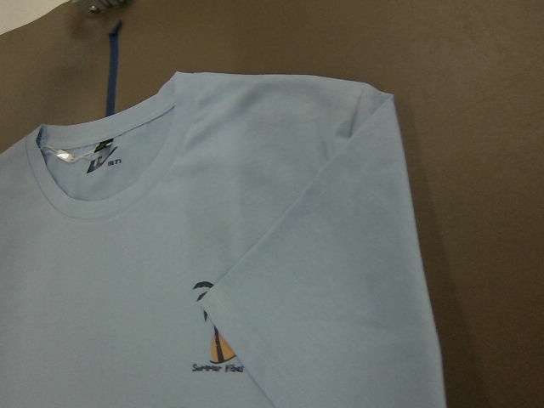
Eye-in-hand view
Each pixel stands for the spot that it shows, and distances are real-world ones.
(1) Kindly provide the distance between pixel [412, 268] and pixel [389, 70].
Solution: 5.6 inches
(2) How far is pixel [243, 307] from where the picture was taken?
Solution: 11.0 inches
(3) From pixel [455, 264], how far is pixel [98, 50]?
Solution: 14.9 inches
(4) I want the one farther from the camera, pixel [98, 50] or pixel [389, 70].
Solution: pixel [98, 50]
(5) Now find how far pixel [417, 319] is from pixel [243, 307].
Solution: 4.6 inches
